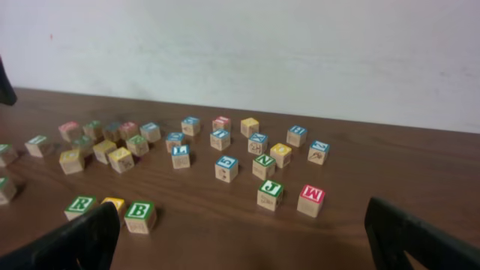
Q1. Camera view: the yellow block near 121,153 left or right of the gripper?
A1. left

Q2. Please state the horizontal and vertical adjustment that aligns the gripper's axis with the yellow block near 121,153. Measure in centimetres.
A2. 21.1 to the left, 14.1 down

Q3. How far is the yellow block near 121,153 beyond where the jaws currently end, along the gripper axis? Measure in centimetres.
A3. 30.8

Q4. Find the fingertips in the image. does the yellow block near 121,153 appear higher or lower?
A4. higher

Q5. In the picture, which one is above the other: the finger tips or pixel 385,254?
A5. the finger tips

